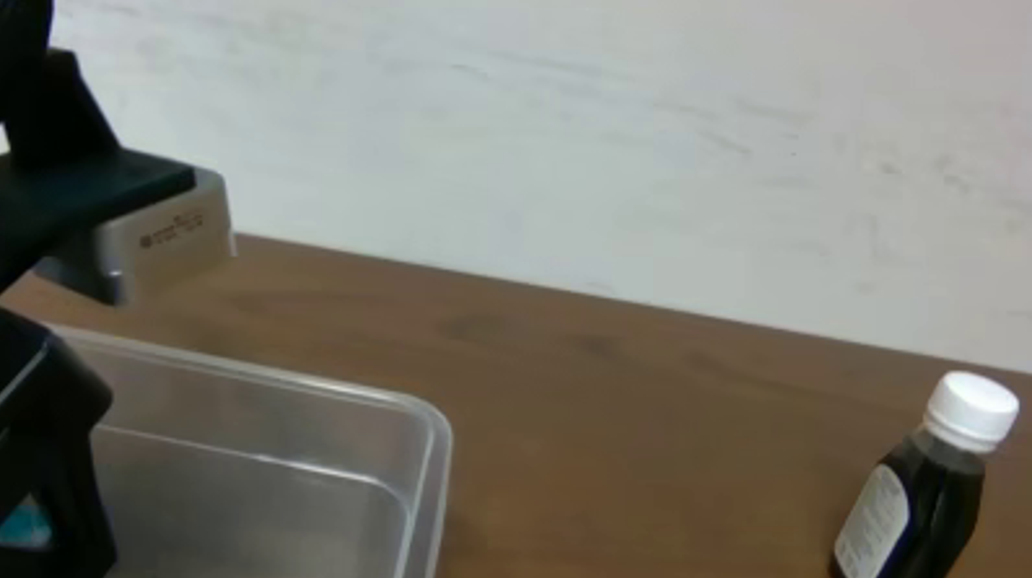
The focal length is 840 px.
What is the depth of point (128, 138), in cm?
57.0
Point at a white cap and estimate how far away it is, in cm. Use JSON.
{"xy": [973, 405], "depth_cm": 32.7}
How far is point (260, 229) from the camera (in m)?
0.601
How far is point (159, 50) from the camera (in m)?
0.541
